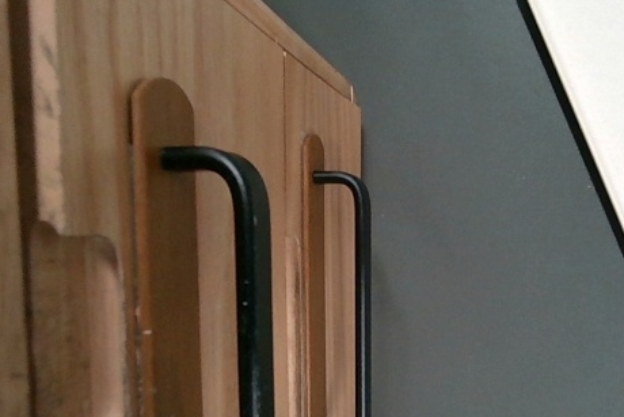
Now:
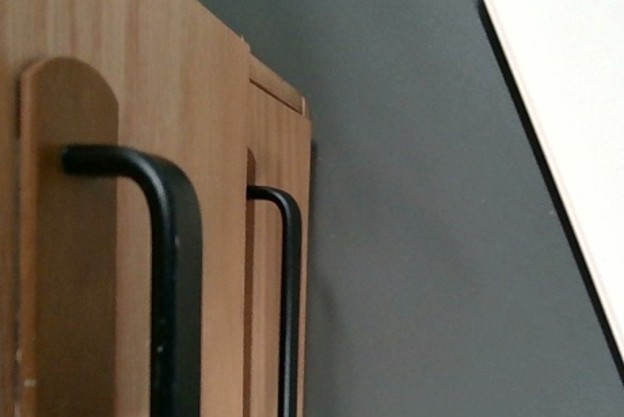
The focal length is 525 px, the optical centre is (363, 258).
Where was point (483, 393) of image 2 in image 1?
[528, 356]
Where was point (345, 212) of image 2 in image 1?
[393, 192]
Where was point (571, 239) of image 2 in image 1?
[609, 211]
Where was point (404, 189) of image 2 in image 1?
[449, 169]
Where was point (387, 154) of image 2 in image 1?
[432, 136]
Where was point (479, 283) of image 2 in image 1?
[522, 254]
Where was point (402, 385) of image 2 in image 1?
[451, 351]
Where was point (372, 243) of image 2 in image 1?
[420, 221]
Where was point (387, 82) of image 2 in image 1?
[430, 68]
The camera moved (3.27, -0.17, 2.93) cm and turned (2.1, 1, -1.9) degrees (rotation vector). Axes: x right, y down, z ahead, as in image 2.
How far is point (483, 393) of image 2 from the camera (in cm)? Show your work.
In image 1: (528, 356)
Lens distortion: small
Corrected for the turn = (528, 356) rotated by (-2.1, -1, 1.9) degrees = (516, 381)
Parallax in x = 516 - 483 = 33 px
Pixels from centre = 516 - 363 = 153 px
Depth = (focal length × move right - pixels from centre × move ahead) / parallax = (525 × 3.27 - 153 × 2.93) / 33 = (1716.75 - 448.29) / 33 = 1268.46 / 33 = 38.4 cm
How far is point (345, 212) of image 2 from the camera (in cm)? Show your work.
In image 1: (393, 192)
Lens distortion: small
Corrected for the turn = (393, 192) rotated by (-2.1, -1, 1.9) degrees = (386, 212)
Parallax in x = 386 - 345 = 41 px
Pixels from centre = 386 - 363 = 23 px
Depth = (focal length × move right - pixels from centre × move ahead) / parallax = (525 × 3.27 - 23 × 2.93) / 41 = (1716.75 - 67.39) / 41 = 1649.36 / 41 = 40.2 cm
